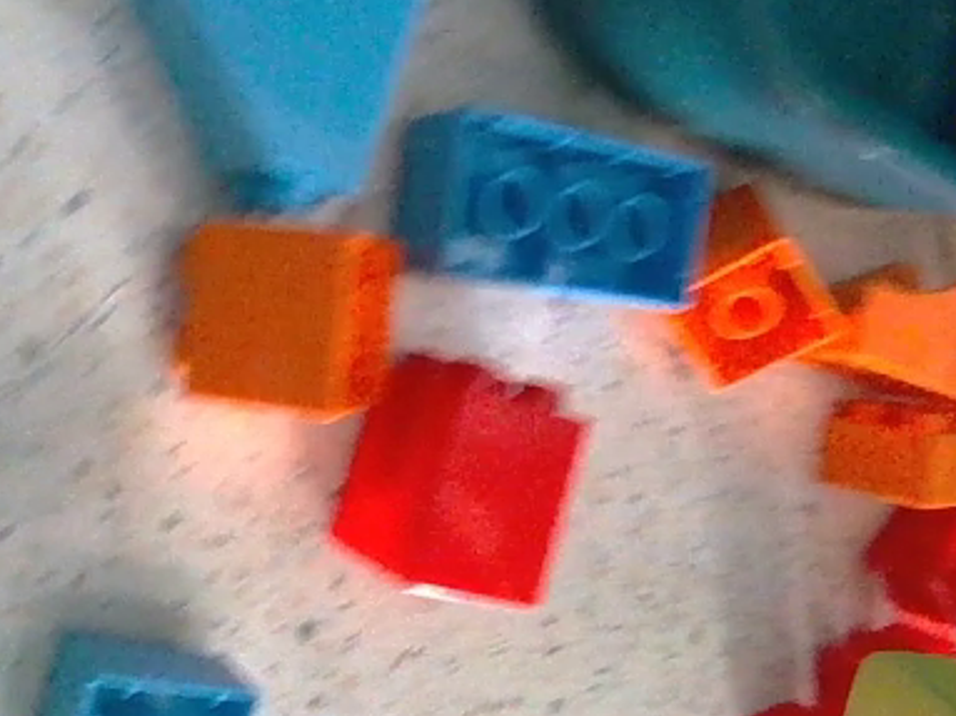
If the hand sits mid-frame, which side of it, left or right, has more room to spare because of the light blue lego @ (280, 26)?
right
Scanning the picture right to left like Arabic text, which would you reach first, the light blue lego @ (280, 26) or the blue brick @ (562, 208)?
the blue brick
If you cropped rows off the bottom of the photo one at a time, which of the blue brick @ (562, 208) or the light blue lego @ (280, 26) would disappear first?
the blue brick
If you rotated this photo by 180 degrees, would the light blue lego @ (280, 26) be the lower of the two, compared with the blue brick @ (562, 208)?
yes
